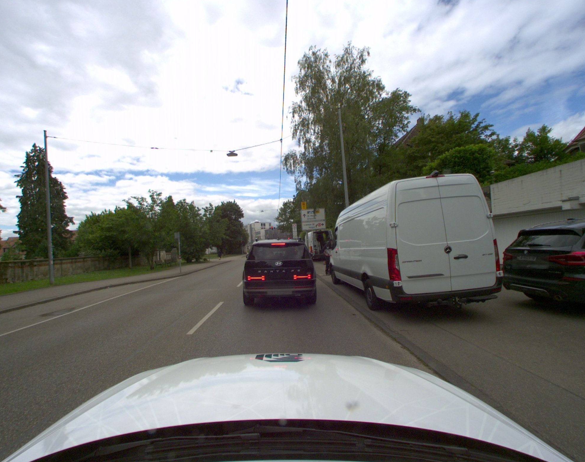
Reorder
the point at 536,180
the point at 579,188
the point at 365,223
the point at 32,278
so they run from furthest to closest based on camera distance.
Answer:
the point at 32,278, the point at 536,180, the point at 579,188, the point at 365,223

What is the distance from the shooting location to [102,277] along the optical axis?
17.7 m

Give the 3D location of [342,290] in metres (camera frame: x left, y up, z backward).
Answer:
(-1.58, -1.89, -9.25)

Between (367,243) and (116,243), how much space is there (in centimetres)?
2665

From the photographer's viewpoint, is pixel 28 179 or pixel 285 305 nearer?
pixel 285 305

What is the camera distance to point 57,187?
152 ft

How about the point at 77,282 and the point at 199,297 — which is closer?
the point at 199,297

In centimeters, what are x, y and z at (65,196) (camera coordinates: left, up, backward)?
(3881, 586, -4719)

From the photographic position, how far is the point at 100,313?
288 inches

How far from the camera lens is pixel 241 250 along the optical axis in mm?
73866

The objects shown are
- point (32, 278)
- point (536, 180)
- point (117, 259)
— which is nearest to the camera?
point (536, 180)

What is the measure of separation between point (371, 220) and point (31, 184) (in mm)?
58210

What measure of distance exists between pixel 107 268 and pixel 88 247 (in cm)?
353

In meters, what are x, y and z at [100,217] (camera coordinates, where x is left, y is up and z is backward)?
(20.06, 1.37, -28.95)

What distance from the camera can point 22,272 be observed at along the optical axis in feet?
53.5

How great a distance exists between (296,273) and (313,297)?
1.11m

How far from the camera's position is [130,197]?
2166 centimetres

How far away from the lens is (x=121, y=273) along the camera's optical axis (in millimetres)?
21529

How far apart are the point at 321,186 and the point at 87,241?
76.4 ft

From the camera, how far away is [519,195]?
11591 millimetres

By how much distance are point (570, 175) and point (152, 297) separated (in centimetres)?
1405

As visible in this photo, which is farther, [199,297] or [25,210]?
[25,210]

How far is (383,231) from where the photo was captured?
5523 mm
